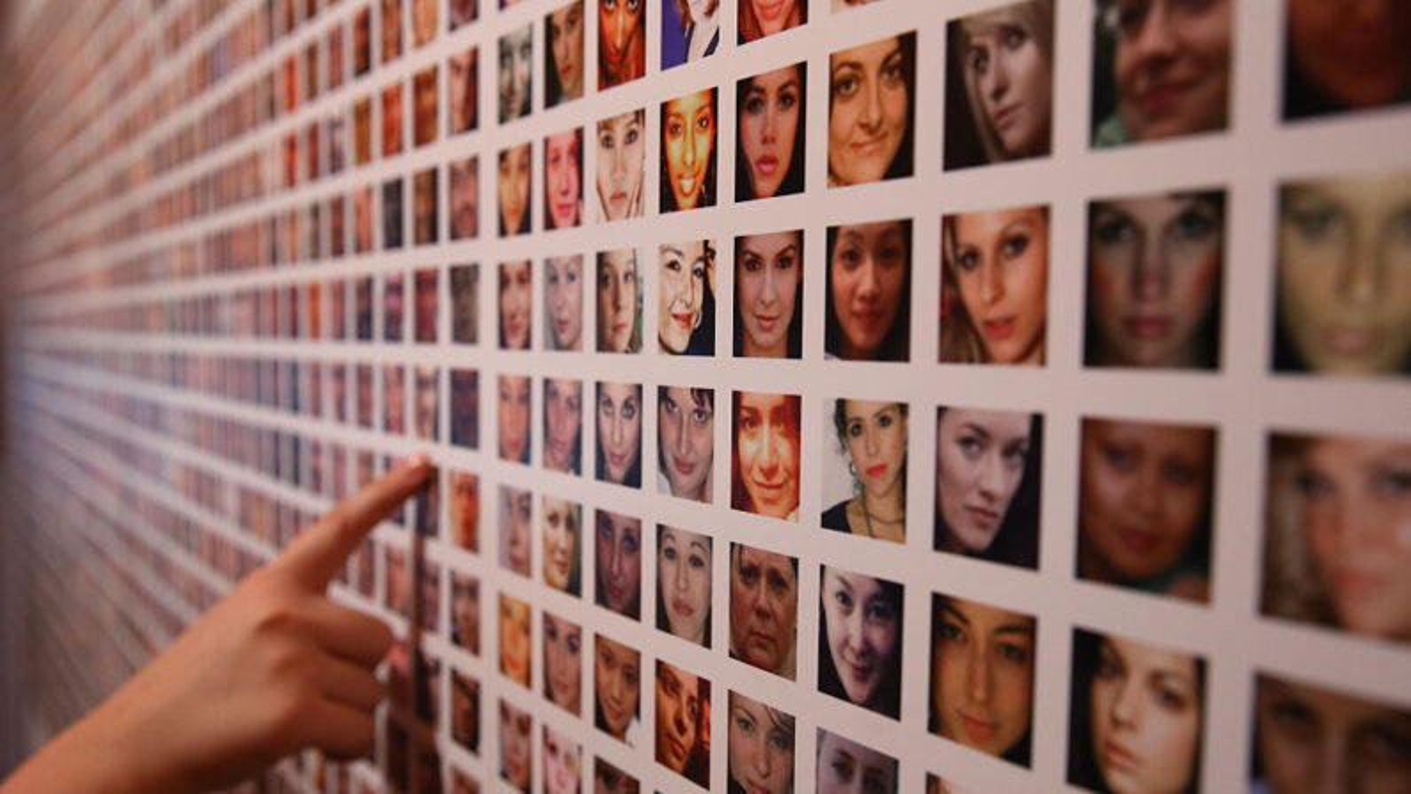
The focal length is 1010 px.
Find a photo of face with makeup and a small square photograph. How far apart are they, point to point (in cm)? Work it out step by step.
Photo of face with makeup: pixel (687, 297), depth ~ 32.9 cm
Small square photograph: pixel (1147, 507), depth ~ 22.0 cm
Difference in the image plane ~ 11.6 cm
Depth difference = 32.9 - 22.0 = 10.9 cm
Total distance = sqrt(difference in the image plane**2 + depth difference**2) = sqrt(11.6**2 + 10.9**2) = 15.9 cm
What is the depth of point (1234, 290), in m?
0.21
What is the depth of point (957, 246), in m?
0.25
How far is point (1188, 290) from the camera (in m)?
0.21
